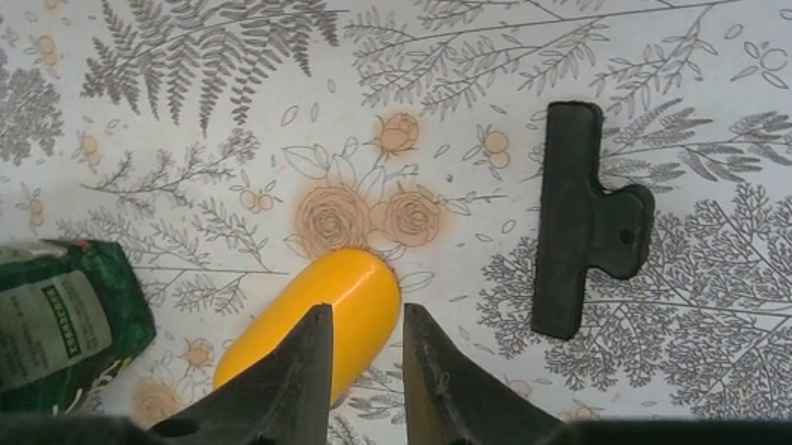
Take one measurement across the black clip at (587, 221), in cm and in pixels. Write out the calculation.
Real size ≈ 4.4 cm
Opposite edges: (541, 218), (650, 227)
Size in pixels = √((650 - 541)² + (227 - 218)²) = 109 px
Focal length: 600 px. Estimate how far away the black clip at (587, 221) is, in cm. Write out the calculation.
Distance from the camera = focal length · real size / size in pixels = 600 · 4.4 / 109 = 24.2 cm
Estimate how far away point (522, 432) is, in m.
0.072
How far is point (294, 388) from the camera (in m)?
0.092
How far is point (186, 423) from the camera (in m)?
0.075
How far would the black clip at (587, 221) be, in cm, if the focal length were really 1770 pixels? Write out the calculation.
Distance from the camera = focal length · real size / size in pixels = 1770 · 4.4 / 109 = 71.4 cm
